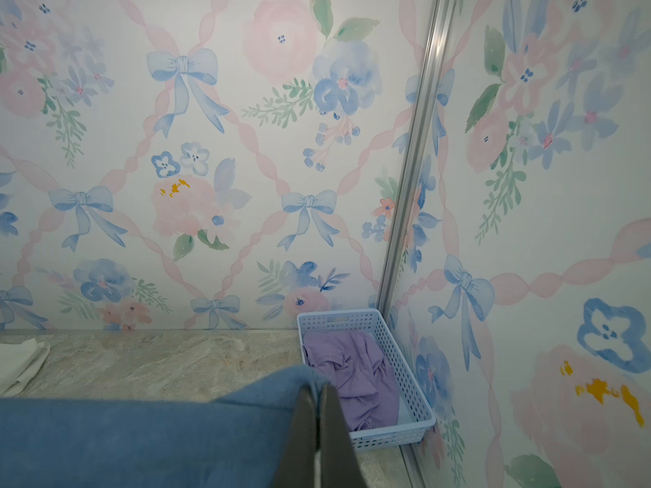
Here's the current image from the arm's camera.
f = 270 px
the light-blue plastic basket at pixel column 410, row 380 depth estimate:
25.7 in
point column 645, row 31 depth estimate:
9.3 in
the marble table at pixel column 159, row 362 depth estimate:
28.6 in
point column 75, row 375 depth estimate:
26.4 in
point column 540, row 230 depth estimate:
13.1 in
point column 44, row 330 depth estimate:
31.2 in
